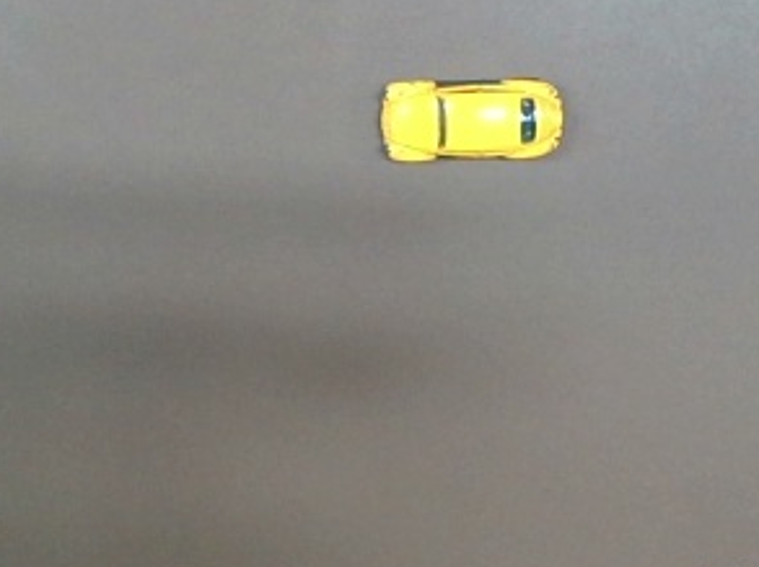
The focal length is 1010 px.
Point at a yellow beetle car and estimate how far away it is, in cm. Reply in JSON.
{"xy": [431, 117], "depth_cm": 57.1}
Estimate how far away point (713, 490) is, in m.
0.639
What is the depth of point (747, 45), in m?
0.596
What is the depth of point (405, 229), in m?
0.625
